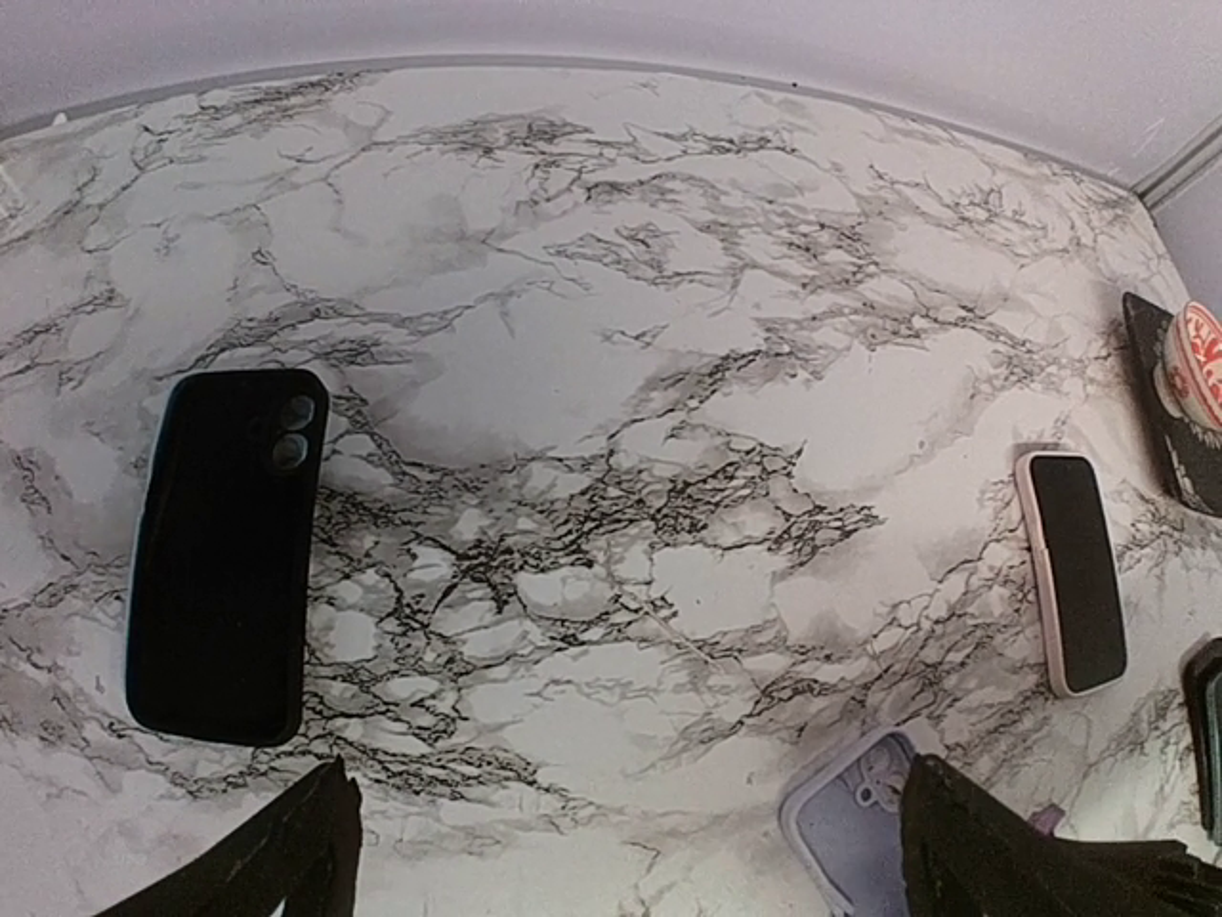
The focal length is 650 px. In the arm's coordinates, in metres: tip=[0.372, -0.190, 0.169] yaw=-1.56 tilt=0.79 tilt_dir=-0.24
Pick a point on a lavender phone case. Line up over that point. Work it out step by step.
Lavender phone case: at (842, 812)
Going straight down, the gripper lands at: (531, 734)
Offset right in the picture: about 0.140 m
Offset up in the picture: about -0.045 m
Picture right, in the arm's axes = (cos(yaw), sin(yaw)) = (cos(-1.56), sin(-1.56)) = (0.011, -1.000)
Picture up, in the arm's axes = (-sin(yaw), cos(yaw)) = (1.000, 0.011)
Move = offset right * picture right + offset up * picture up = 0.140 * (0.011, -1.000) + (-0.045) * (1.000, 0.011) = (-0.043, -0.140) m
Goal = tip + move = (0.372, -0.190) + (-0.043, -0.140) = (0.329, -0.330) m
Distance to move = sqrt((-0.043)^2 + (-0.140)^2) = 0.146 m
Lined up before the move (within 0.02 m)? 0.146 >= 0.02, so no
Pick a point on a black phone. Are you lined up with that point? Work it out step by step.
Black phone: at (226, 520)
Going straight down, the gripper lands at: (531, 734)
Offset right in the picture: about -0.127 m
Offset up in the picture: about 0.075 m
Picture right, in the arm's axes = (cos(yaw), sin(yaw)) = (cos(-1.56), sin(-1.56)) = (0.011, -1.000)
Picture up, in the arm's axes = (-sin(yaw), cos(yaw)) = (1.000, 0.011)
Move = offset right * picture right + offset up * picture up = -0.127 * (0.011, -1.000) + 0.075 * (1.000, 0.011) = (0.074, 0.128) m
Goal = tip + move = (0.372, -0.190) + (0.074, 0.128) = (0.446, -0.062) m
Distance to move = sqrt(0.074^2 + 0.128^2) = 0.148 m
Lined up (within 0.02 m)? 0.148 >= 0.02, so no
